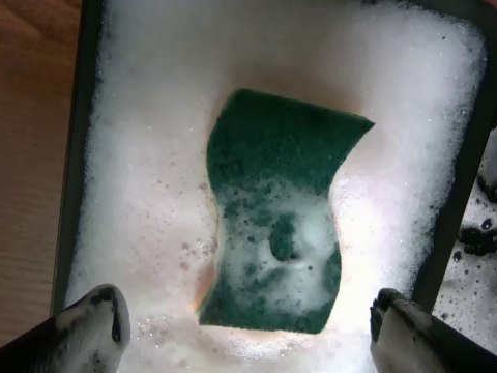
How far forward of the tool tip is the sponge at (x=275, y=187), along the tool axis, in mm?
That'd be 69 millimetres.
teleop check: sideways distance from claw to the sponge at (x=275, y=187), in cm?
Should be 1.4 centimetres to the right.
